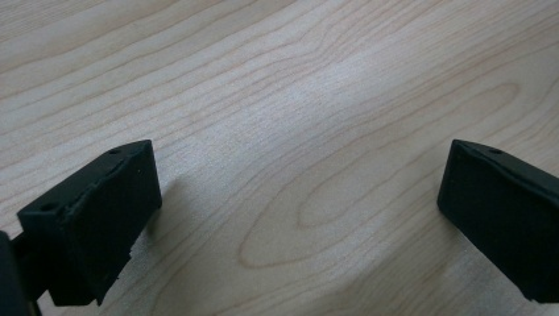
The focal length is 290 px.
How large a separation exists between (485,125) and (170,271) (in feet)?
0.395

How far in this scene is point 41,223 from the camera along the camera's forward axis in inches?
2.03

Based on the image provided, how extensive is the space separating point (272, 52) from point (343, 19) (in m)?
0.036

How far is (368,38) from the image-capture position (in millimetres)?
120

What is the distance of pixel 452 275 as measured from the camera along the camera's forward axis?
8.6 centimetres

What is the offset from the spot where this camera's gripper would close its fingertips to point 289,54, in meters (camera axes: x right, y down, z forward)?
(-0.006, -0.049, 0.004)

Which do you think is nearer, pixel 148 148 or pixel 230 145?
pixel 148 148

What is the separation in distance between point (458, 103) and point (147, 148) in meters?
0.111

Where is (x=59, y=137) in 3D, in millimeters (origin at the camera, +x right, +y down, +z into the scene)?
(-77, -7, 100)

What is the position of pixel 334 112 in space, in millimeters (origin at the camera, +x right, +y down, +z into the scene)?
(21, -17, 106)

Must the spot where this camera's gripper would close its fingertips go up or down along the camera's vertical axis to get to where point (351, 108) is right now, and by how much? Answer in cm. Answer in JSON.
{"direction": "up", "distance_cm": 2.5}

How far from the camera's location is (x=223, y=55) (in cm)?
11.5

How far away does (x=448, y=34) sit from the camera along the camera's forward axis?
0.122 metres

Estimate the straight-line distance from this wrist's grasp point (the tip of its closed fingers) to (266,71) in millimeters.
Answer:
43

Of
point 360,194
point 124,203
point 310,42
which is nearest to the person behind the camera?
point 124,203

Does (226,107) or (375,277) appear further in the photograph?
(226,107)

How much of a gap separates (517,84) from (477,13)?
1.54 inches

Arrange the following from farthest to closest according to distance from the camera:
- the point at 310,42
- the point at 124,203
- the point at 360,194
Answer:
the point at 310,42
the point at 360,194
the point at 124,203

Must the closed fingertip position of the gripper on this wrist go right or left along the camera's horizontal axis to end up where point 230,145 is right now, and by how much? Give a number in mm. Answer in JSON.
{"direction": "left", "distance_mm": 28}

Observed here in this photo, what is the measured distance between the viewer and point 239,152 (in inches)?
3.94

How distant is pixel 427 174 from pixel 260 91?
0.067m

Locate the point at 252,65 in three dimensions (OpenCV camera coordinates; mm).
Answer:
(-10, -37, 114)

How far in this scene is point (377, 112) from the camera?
107mm

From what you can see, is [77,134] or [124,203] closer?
[124,203]

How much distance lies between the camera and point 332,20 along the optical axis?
0.407 feet

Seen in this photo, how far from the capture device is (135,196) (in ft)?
0.240

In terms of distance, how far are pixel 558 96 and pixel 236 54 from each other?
0.417 feet
